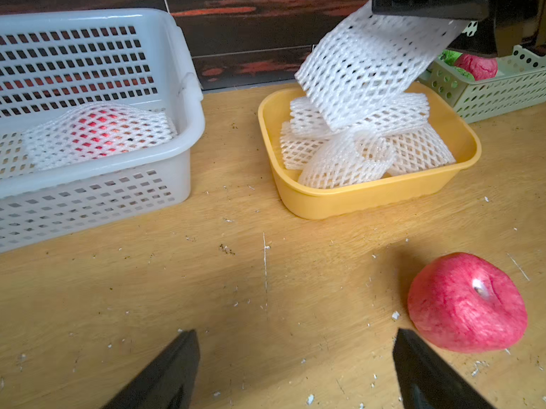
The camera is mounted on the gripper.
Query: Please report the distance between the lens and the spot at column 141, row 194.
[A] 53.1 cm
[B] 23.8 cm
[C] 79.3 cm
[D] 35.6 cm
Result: B
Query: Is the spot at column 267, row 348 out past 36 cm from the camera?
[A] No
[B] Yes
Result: A
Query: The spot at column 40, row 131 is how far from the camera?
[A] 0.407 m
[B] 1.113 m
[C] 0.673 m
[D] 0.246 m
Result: D
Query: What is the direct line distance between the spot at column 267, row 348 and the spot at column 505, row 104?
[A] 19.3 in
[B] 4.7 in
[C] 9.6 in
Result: A
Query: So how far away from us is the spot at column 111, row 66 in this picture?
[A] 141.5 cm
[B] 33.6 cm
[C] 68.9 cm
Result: B
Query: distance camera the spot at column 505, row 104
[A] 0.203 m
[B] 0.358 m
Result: B
